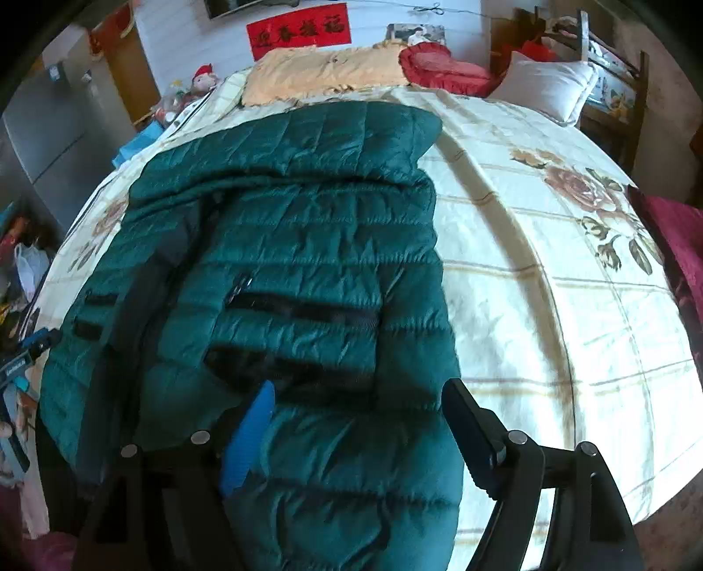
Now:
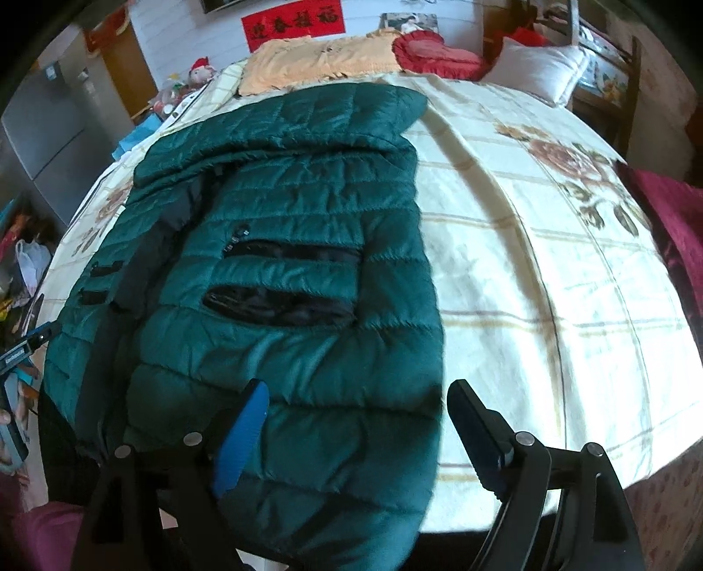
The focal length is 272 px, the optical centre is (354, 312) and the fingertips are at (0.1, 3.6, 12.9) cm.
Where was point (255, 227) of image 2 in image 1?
[259, 276]
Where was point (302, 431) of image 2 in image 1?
[321, 516]
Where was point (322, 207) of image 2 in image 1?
[334, 255]
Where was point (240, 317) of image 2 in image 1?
[247, 385]
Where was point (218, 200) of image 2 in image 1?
[217, 234]
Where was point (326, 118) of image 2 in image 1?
[336, 144]
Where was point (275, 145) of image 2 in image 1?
[280, 172]
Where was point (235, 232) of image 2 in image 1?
[236, 280]
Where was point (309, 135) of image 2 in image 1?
[317, 164]
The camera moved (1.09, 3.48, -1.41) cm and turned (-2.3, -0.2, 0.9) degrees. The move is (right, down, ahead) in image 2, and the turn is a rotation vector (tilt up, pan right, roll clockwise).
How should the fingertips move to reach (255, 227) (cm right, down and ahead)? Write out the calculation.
Same point in image 1: (259, 276)
Lens distortion: too large to triangulate
Depth ≈ 19.8 cm
Right of the camera ≈ -7.8 cm
Down from the camera ≈ -6.7 cm
Offset = (right, down, depth) - fingertips = (-7.8, -6.7, 19.8) - (0.1, 3.6, 12.9) = (-7.9, -10.3, 6.9) cm
If I closed now, would that point be between the fingertips? no
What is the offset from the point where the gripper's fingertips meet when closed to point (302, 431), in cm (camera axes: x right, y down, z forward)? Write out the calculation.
Same point in image 1: (321, 516)
Lens distortion: too large to triangulate
Depth ≈ 11.5 cm
Right of the camera ≈ -2.4 cm
Down from the camera ≈ 5.5 cm
Offset = (right, down, depth) - fingertips = (-2.4, 5.5, 11.5) - (0.1, 3.6, 12.9) = (-2.5, 1.9, -1.4) cm
If I closed now, would that point be between the fingertips? maybe
